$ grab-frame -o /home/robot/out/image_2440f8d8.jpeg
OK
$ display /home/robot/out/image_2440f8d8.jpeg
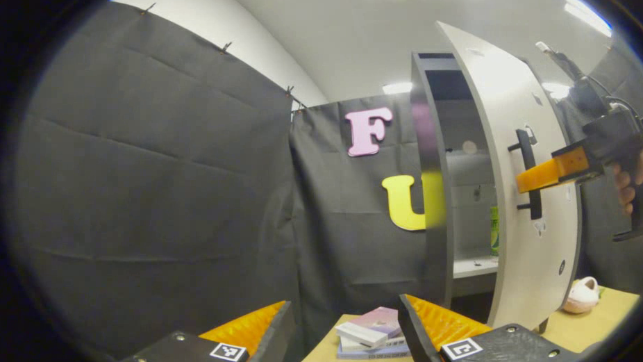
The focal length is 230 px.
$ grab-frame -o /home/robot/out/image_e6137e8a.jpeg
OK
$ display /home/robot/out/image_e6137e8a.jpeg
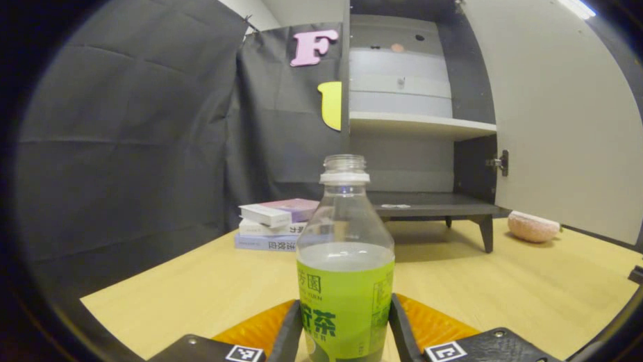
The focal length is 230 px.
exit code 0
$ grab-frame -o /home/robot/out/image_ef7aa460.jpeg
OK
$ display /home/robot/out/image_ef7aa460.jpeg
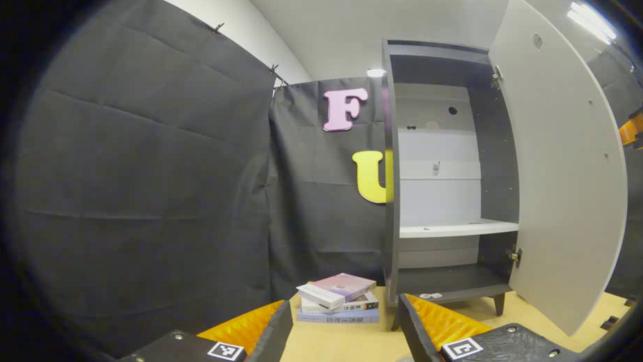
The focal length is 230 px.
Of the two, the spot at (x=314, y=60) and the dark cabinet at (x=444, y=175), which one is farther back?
spot at (x=314, y=60)

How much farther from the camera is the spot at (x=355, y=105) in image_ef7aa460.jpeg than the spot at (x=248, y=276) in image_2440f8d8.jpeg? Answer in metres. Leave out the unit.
0.526

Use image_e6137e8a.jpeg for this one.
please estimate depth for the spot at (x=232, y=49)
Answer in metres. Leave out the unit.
1.079

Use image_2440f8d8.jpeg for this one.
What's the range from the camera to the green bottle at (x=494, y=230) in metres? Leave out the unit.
0.404

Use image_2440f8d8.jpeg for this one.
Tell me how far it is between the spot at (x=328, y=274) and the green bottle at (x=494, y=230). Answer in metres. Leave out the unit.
0.842

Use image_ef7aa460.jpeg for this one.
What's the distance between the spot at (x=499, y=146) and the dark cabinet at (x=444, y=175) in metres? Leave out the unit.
0.256

